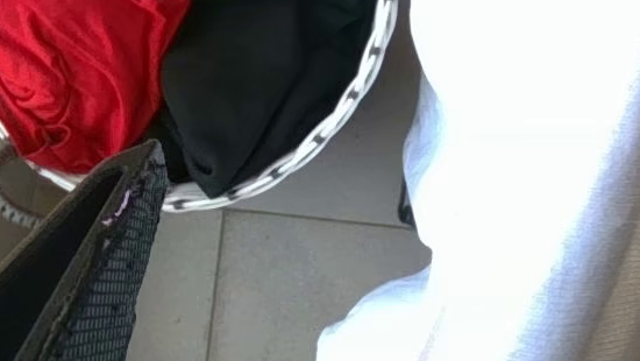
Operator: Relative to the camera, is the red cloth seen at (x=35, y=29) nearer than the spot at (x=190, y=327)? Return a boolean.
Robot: True
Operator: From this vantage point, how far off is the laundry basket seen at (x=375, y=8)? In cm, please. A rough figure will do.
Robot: 63 cm
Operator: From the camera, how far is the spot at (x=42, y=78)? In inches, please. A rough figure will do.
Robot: 24 in
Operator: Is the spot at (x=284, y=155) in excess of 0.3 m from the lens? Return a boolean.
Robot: True
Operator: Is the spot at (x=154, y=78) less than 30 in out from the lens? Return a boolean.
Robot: True
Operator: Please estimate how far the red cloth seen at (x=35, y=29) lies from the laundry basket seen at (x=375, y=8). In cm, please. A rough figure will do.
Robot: 27 cm
